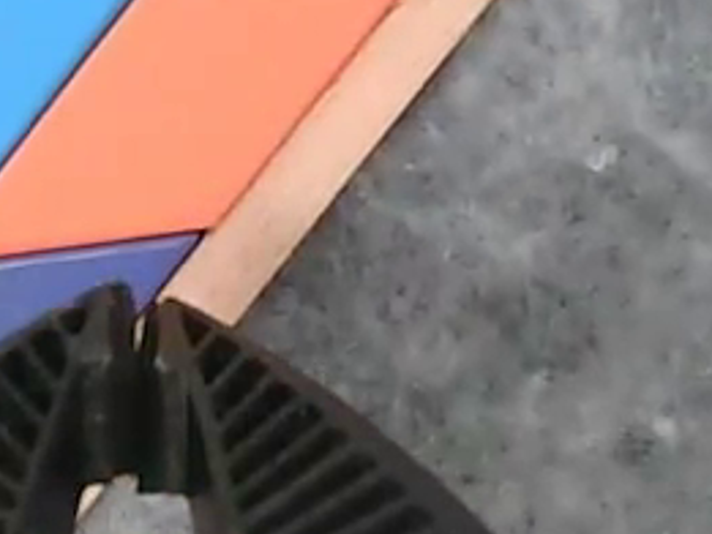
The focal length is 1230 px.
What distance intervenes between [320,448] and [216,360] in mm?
19

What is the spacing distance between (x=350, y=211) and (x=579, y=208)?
3.2 centimetres

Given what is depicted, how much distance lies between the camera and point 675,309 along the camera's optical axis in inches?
7.01

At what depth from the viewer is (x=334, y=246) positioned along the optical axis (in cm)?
16.7

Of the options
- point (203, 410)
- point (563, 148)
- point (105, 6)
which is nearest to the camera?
point (203, 410)

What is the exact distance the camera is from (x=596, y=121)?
0.559ft

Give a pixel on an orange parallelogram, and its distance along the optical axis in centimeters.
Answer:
(192, 93), 15.0 centimeters

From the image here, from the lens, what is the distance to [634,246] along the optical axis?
175 mm

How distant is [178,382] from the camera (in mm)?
119

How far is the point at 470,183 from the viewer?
16.9 cm

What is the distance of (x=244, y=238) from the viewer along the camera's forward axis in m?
0.15

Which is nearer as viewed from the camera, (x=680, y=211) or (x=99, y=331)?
(x=99, y=331)

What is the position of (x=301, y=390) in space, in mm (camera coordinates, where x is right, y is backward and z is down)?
(-5, -115, 11)

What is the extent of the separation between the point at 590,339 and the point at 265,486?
0.08 meters

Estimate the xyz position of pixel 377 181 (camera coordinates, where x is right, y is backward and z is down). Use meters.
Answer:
(0.003, -0.166, -0.012)

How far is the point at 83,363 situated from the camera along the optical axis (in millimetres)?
117

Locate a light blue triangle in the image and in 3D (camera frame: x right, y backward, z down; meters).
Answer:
[1,66], at (-0.044, -0.147, -0.025)

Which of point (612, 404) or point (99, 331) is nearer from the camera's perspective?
point (99, 331)

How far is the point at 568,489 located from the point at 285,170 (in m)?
0.06
